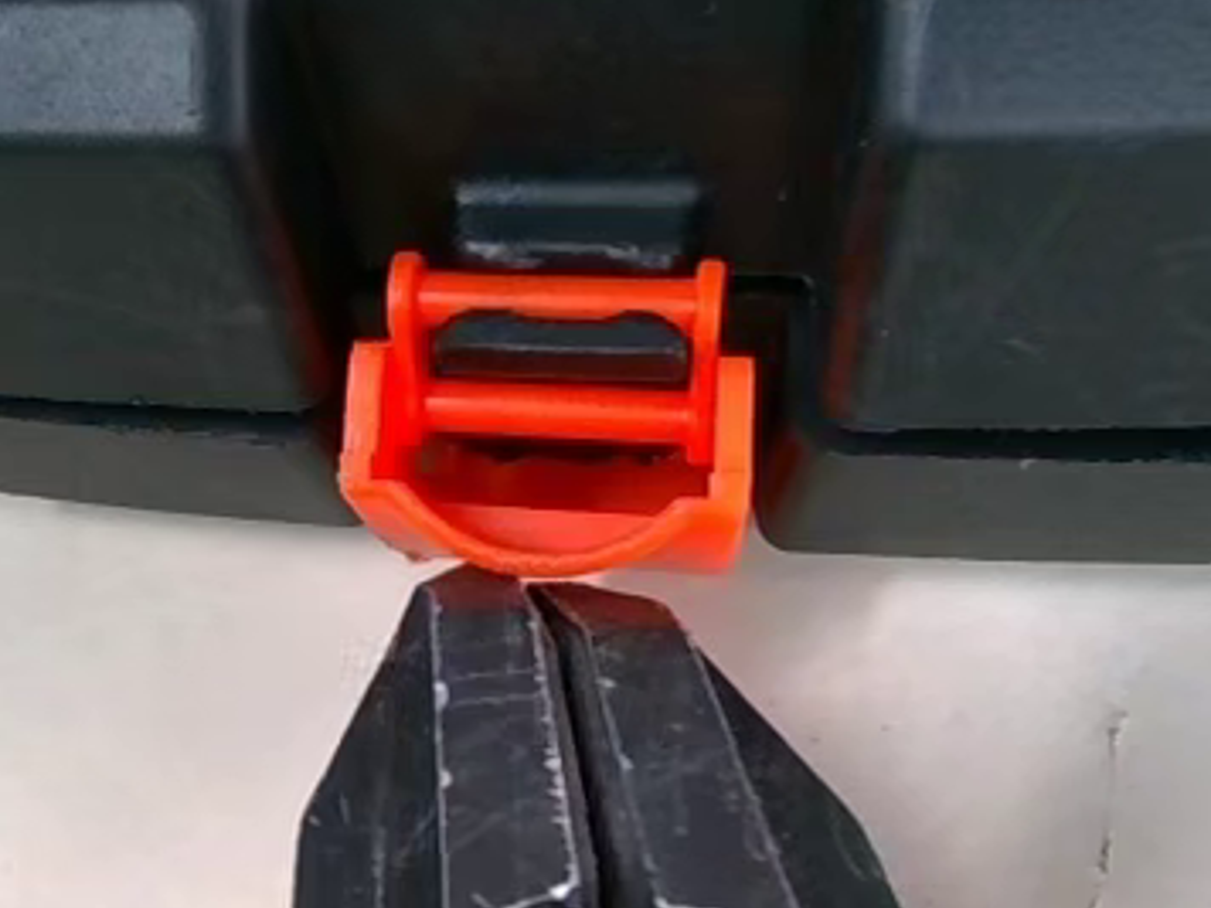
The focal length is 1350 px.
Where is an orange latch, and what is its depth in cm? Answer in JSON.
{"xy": [511, 477], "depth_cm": 9.4}
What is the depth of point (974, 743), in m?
0.11
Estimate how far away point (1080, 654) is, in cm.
11.5
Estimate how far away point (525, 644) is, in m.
0.08
